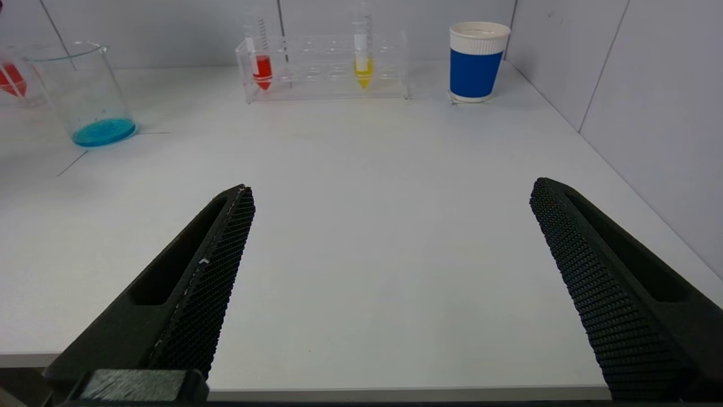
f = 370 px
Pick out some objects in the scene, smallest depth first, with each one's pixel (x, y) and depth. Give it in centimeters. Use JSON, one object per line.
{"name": "clear beaker", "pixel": [77, 78], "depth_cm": 39.8}
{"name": "blue paper cup", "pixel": [477, 48], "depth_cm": 46.2}
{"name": "clear plastic test tube", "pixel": [255, 29], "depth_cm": 48.5}
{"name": "clear plastic test tube", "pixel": [363, 62], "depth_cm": 50.8}
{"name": "clear test tube rack", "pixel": [313, 67], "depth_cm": 57.1}

